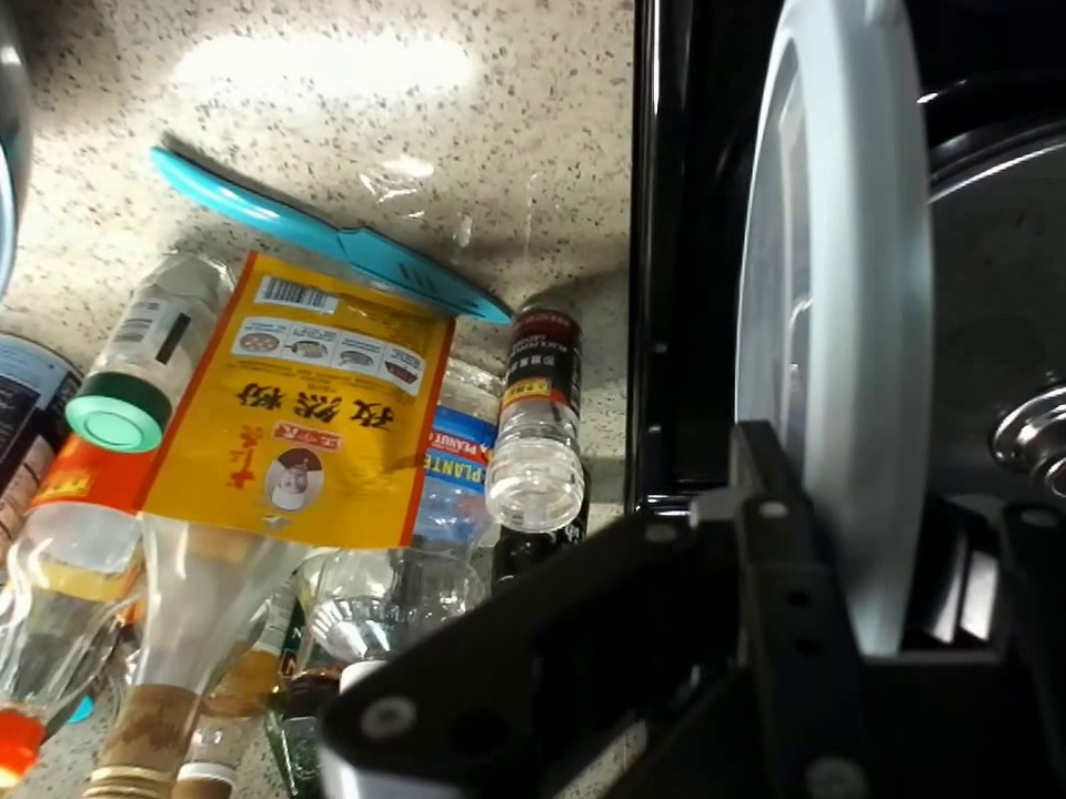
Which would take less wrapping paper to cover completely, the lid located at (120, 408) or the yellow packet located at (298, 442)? the lid
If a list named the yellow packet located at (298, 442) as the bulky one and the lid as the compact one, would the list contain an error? no
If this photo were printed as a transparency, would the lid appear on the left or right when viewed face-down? right
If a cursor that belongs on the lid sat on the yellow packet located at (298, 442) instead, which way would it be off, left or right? right
